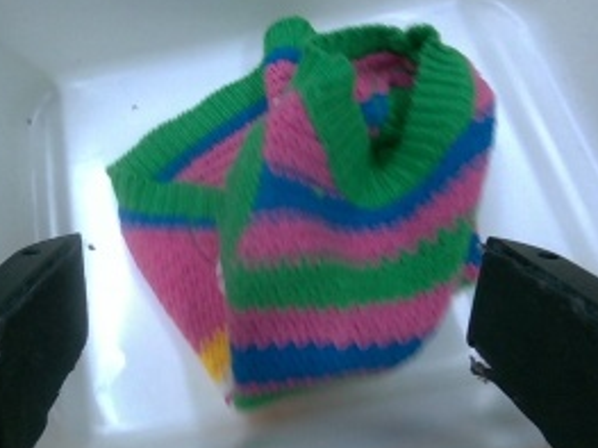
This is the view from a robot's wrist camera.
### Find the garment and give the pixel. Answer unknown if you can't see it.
(317, 208)

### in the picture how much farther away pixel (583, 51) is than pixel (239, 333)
approx. 0.072 m

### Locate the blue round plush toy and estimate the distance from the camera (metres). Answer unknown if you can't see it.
unknown

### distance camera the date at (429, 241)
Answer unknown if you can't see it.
unknown

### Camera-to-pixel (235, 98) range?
approx. 0.234 m

